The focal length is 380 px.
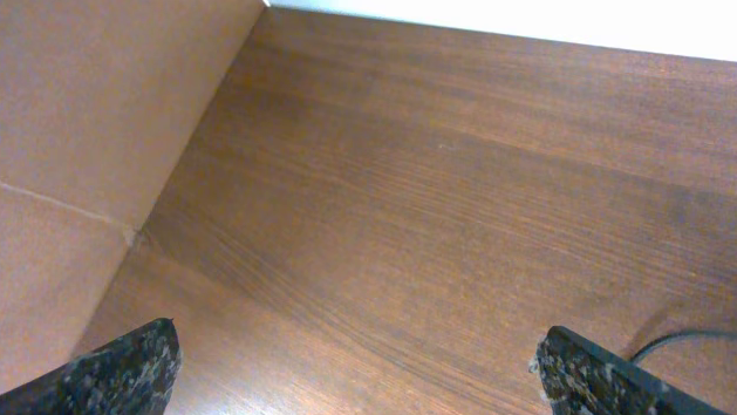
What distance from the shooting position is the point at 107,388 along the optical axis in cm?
6.8

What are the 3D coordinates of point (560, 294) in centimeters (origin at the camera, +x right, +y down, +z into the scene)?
(18.6, 8.5, 36.7)

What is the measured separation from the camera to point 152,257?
0.53 meters

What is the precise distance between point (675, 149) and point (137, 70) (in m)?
0.63

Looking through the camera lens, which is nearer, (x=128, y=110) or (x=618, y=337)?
(x=618, y=337)

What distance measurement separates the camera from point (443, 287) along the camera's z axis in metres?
0.40

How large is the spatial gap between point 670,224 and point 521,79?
0.728 feet

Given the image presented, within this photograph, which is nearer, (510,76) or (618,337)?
(618,337)

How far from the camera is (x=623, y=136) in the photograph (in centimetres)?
39.9

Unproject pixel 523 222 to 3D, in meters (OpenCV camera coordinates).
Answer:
(0.163, 0.015, 0.400)

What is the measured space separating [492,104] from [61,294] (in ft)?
1.96

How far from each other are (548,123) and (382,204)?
0.688 ft

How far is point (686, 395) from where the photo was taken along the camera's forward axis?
0.06 m

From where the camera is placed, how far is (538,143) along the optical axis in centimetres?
42.4

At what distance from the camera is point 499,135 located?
1.446 ft

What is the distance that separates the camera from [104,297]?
1.747ft

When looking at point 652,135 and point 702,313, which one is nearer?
point 702,313
